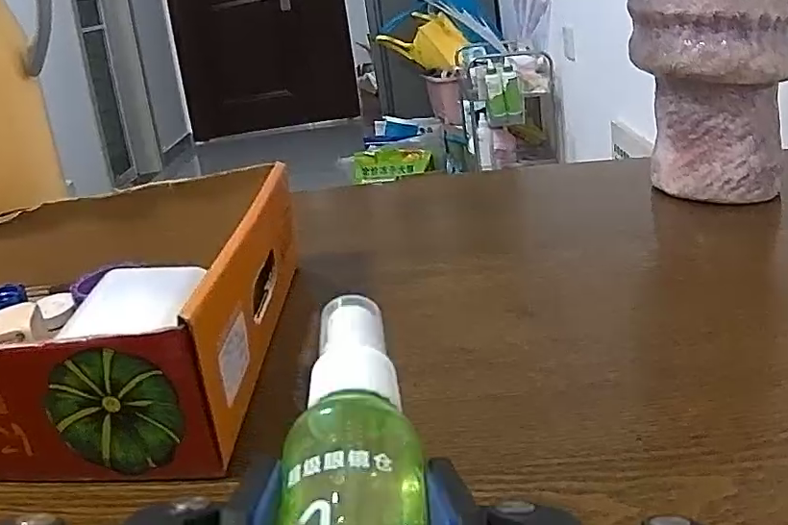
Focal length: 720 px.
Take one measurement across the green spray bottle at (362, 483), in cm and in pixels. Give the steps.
True size: about 2.6 cm
Edge pixels: (283, 483), (424, 483)
Size in the image = 424 - 283 = 141 px
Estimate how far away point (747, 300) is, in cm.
34.7
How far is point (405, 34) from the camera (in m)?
2.74
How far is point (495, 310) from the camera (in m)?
0.38
